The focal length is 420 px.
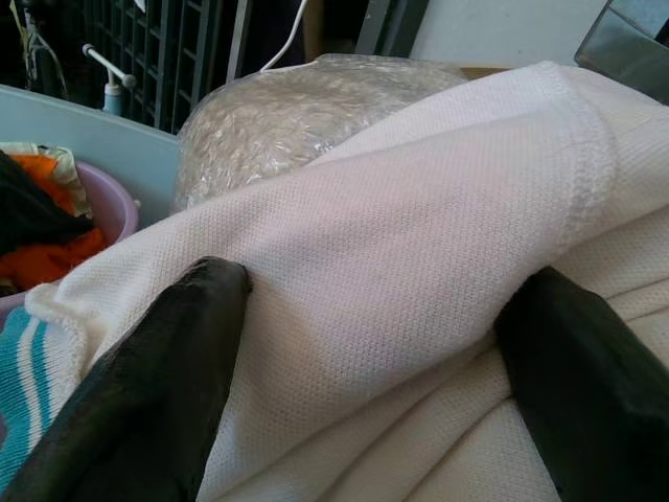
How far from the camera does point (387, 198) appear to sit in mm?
89

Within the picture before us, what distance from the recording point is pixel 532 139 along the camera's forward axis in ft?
0.282

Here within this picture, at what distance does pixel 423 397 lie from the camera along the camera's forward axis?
90 millimetres

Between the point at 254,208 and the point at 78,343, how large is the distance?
0.168 feet

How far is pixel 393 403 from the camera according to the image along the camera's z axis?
88mm

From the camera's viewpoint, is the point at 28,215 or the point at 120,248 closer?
the point at 120,248

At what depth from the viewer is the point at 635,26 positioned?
397 mm

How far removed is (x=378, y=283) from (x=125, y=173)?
2.110 feet

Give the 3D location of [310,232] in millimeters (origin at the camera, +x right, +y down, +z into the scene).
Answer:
(-5, -3, 92)

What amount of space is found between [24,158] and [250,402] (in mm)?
581

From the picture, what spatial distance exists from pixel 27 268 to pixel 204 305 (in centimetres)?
49.9

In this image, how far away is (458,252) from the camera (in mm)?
79

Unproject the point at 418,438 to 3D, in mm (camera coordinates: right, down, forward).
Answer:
(18, 41, 90)

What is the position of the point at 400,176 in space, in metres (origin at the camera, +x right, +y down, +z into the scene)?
(0.014, -0.015, 0.091)

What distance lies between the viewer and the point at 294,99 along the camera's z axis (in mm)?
210

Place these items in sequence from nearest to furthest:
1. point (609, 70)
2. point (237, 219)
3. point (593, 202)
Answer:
point (593, 202) → point (237, 219) → point (609, 70)

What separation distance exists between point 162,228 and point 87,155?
2.023 ft

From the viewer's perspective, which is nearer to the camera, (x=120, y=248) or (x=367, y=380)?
(x=367, y=380)

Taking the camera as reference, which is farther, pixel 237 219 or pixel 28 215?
pixel 28 215

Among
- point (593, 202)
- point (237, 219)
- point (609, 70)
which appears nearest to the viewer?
point (593, 202)

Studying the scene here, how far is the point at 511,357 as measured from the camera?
8.5 centimetres

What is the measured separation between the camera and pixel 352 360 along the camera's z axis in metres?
0.080

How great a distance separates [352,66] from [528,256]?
0.189 meters
